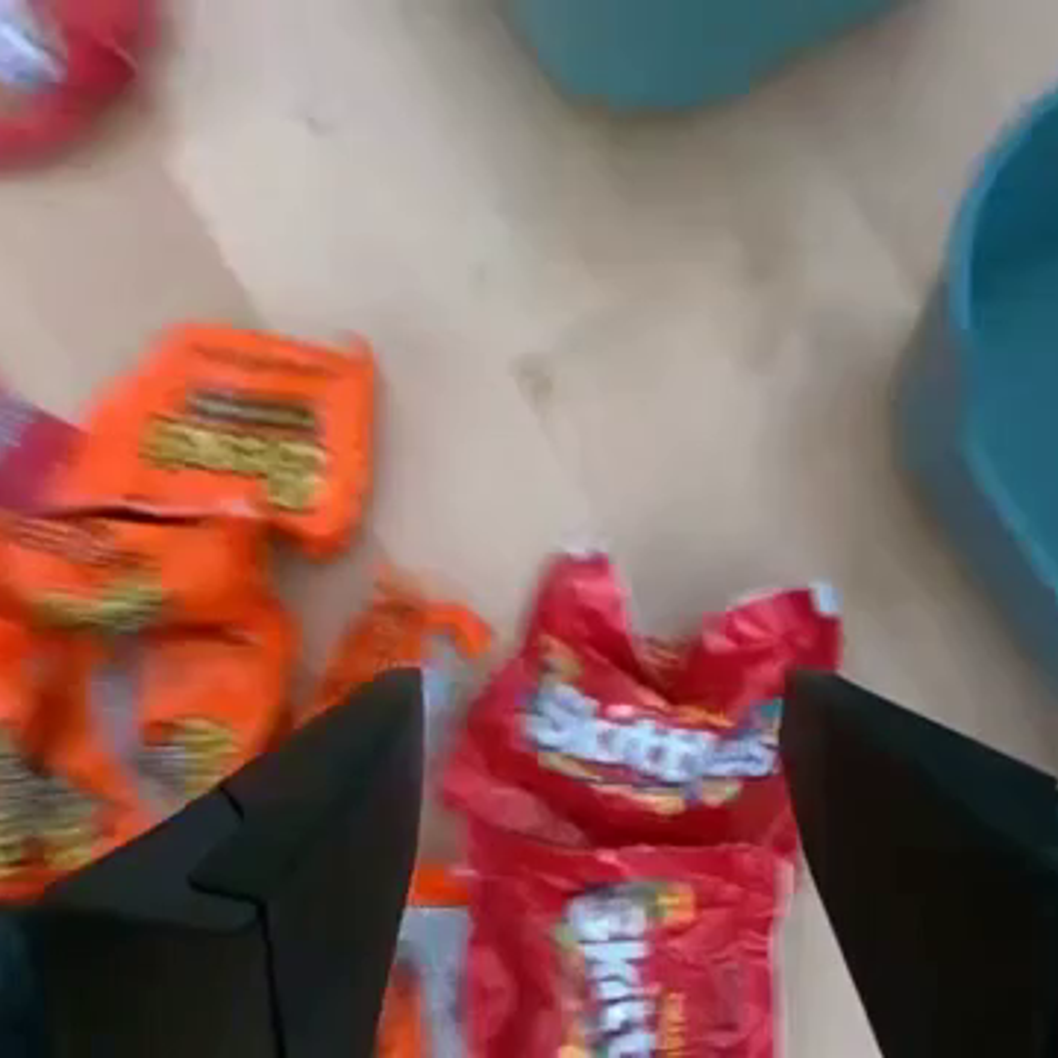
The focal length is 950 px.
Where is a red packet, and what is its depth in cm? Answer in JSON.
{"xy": [621, 936], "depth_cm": 19.6}
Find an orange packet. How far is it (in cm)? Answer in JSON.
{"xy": [236, 415], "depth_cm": 21.7}
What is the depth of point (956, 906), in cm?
7.2
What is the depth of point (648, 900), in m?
0.20
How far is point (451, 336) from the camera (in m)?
0.23
